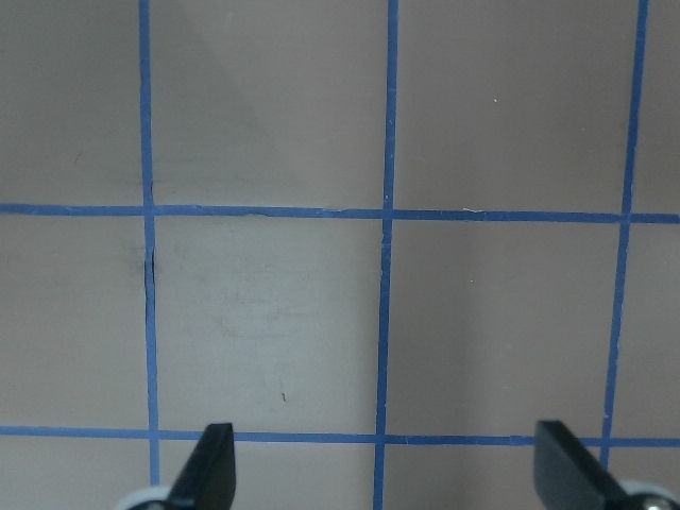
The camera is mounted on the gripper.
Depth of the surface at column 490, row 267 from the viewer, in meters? 0.499m
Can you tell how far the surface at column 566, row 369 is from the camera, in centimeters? 51.1cm
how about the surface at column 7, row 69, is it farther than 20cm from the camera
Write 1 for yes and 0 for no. 1
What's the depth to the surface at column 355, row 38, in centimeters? 47.5cm
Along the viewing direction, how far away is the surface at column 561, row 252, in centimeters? 49.7cm
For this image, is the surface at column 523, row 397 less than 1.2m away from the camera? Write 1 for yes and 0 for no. 1
